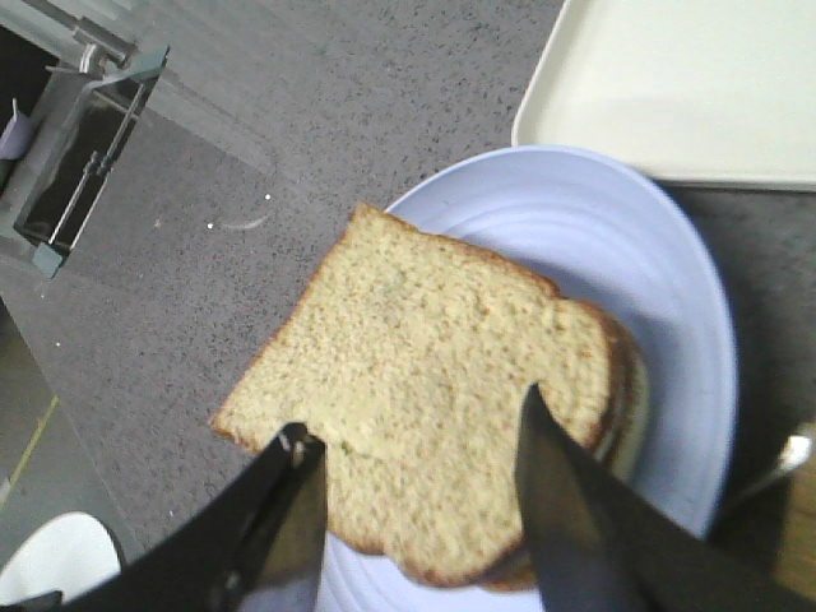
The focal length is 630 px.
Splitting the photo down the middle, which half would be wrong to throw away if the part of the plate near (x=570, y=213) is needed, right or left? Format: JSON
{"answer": "right"}

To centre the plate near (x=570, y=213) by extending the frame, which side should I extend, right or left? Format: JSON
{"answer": "right"}

